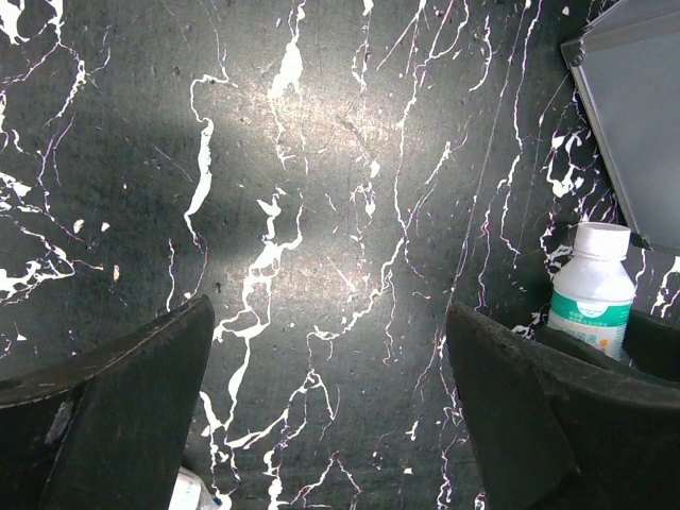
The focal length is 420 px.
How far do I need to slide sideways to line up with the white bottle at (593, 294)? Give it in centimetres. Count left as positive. -16.6
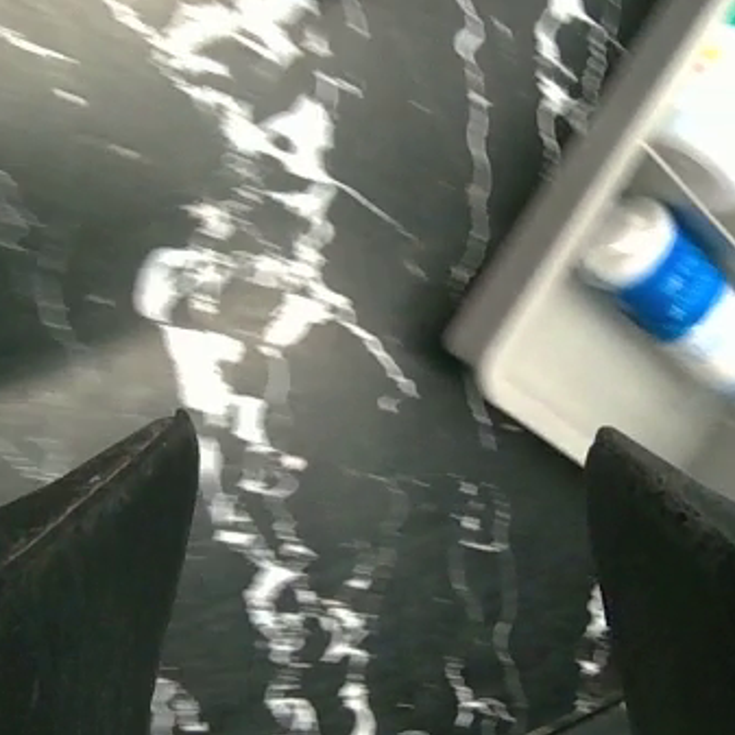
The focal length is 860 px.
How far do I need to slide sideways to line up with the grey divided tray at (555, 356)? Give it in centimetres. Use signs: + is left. -5.6
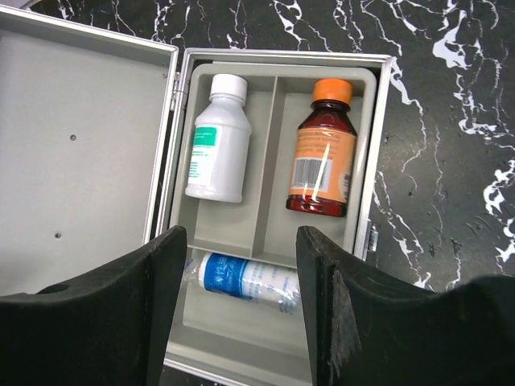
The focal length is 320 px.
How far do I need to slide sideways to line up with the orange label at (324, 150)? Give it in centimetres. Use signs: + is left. -5.6
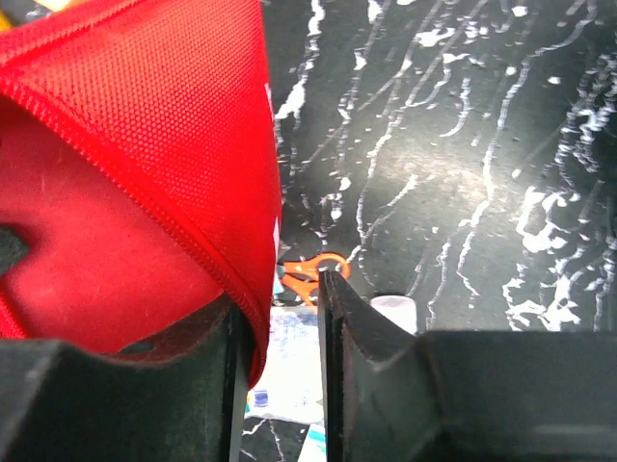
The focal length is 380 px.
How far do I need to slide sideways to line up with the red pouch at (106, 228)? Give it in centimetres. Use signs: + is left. 6.7
